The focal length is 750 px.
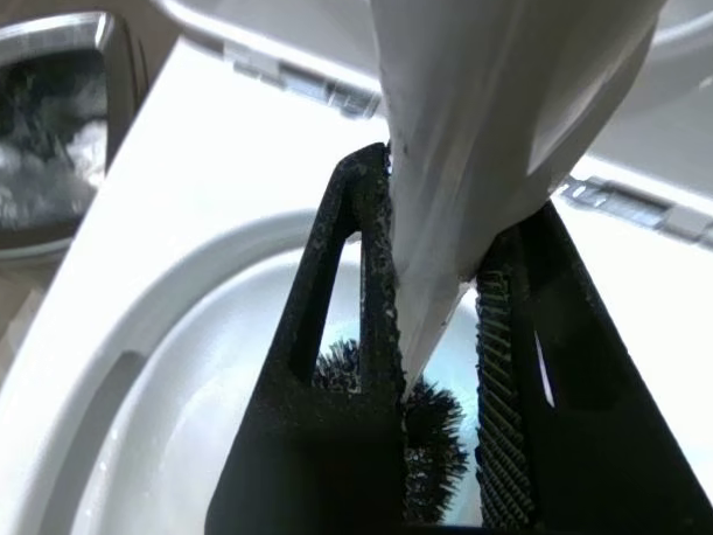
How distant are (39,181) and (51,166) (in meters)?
0.032

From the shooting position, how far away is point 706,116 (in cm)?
32.1

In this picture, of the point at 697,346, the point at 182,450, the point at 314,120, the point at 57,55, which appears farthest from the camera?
the point at 57,55

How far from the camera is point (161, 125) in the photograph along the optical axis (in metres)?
0.478

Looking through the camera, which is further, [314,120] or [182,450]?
[182,450]

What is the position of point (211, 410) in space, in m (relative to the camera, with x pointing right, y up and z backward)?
(-0.105, -0.101, -0.549)

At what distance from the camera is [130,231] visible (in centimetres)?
46.4

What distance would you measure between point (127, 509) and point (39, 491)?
0.081 m

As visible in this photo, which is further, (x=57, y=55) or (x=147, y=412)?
(x=57, y=55)

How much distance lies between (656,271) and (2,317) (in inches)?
30.66

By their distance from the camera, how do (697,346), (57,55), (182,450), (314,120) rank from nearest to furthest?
(697,346) → (314,120) → (182,450) → (57,55)

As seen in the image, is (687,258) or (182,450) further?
(182,450)

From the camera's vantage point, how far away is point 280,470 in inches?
2.99

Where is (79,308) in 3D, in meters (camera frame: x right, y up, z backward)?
(-0.168, -0.024, -0.455)

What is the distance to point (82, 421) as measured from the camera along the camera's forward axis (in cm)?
46.2

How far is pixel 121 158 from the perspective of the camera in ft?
1.563

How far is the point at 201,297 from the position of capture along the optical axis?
1.652 feet

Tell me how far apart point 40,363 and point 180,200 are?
5.00 inches

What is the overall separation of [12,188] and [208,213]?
0.299 m

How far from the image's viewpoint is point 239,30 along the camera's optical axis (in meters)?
0.436

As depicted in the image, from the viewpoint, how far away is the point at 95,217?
469 millimetres

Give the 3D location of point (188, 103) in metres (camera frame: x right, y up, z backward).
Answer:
(-0.109, 0.107, -0.479)

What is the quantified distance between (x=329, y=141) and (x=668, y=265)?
8.18 inches
